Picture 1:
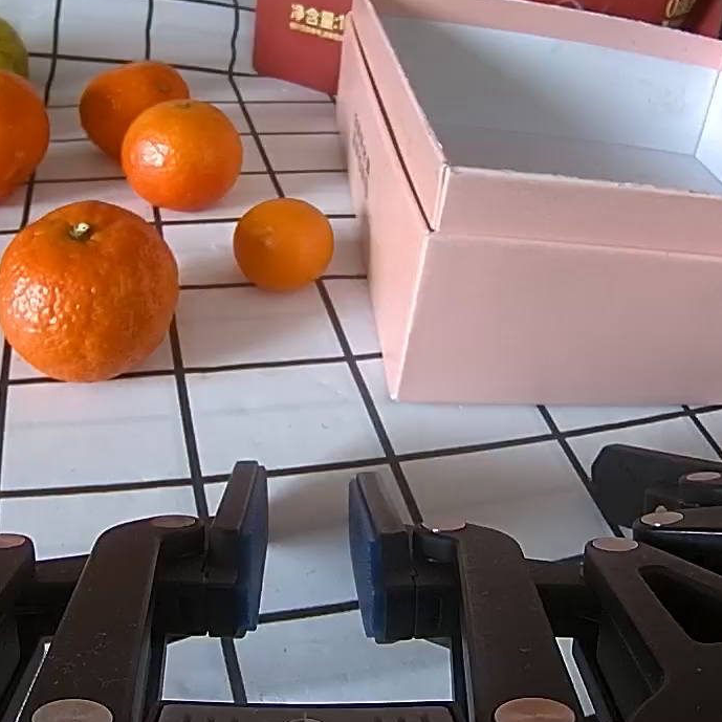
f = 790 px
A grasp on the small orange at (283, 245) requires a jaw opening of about 0.031 metres.
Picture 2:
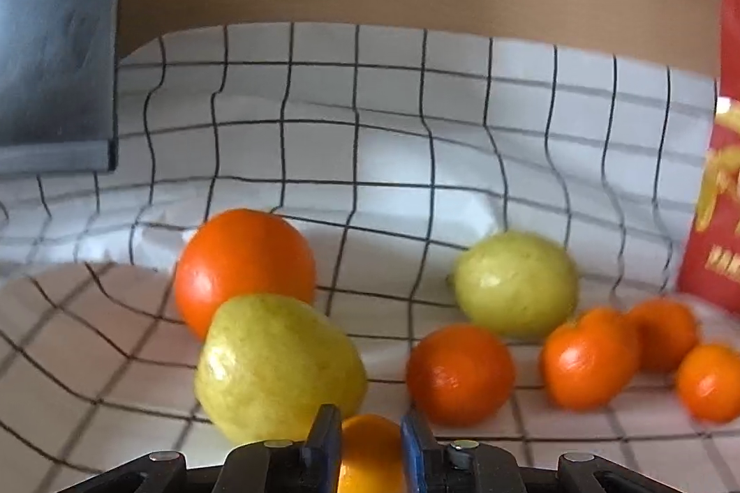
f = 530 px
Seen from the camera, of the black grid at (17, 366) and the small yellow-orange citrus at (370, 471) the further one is the black grid.
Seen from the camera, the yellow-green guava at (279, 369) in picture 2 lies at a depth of 0.175 metres.
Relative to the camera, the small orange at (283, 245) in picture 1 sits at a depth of 0.235 metres.
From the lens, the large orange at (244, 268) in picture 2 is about 0.231 metres away.
